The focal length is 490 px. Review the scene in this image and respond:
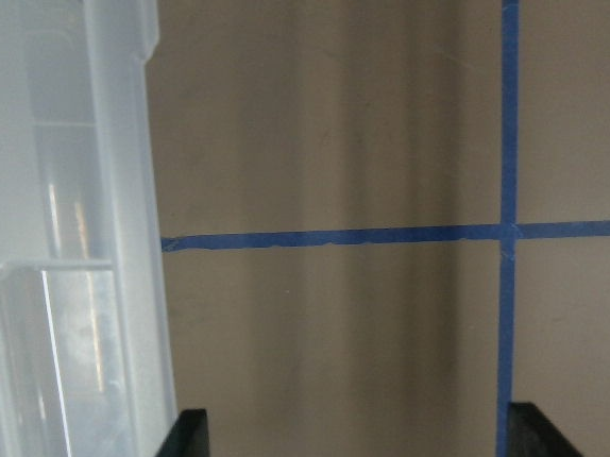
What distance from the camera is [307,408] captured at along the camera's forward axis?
34.4 centimetres

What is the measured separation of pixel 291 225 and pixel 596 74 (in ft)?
0.684

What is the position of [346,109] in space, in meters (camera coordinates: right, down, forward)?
(0.026, -0.074, 0.309)

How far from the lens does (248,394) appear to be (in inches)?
13.59

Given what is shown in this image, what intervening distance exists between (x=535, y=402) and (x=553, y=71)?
21.7cm

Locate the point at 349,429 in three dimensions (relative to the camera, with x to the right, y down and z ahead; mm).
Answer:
(31, 142, 344)

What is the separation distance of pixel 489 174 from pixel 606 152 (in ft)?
0.237

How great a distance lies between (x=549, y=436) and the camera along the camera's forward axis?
120 mm

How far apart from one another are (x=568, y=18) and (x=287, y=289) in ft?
0.786

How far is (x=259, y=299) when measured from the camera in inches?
13.11

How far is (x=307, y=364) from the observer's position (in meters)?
0.338

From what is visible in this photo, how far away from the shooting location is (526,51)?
297 millimetres

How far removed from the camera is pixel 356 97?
0.308 metres

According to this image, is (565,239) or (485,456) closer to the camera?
(565,239)

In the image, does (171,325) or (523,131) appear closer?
(523,131)

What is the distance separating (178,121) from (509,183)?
0.213 metres

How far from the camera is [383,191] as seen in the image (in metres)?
0.316

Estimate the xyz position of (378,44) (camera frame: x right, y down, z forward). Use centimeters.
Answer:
(4.5, -11.2, 30.2)

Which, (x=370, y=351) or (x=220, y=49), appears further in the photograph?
(x=370, y=351)

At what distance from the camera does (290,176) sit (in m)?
0.318

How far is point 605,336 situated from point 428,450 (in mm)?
142
